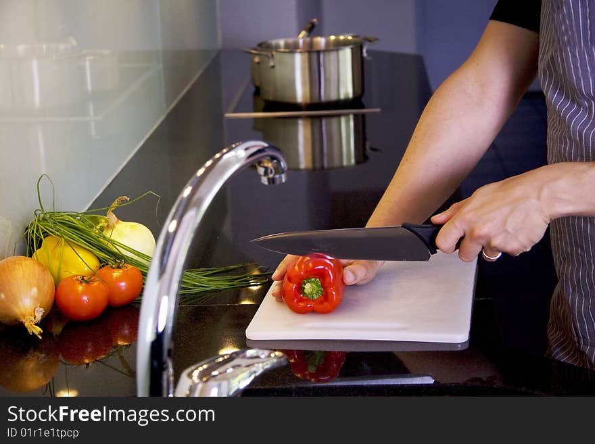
Q1. What distance separates the red bell pepper at (314,284) from the camera in m?
A1. approx. 1.46 meters

Q2. Camera-wise, the stainless steel pot at (312,68) or the yellow pepper at (65,259), which is closer?
A2. the yellow pepper

Q3. the camera and the chef's knife less than 0.9 meters apart? Return a boolean.
A3. false

Q4. Depth to the yellow onion at (129,233), please. Report lengths in m.
A4. approx. 1.59 meters

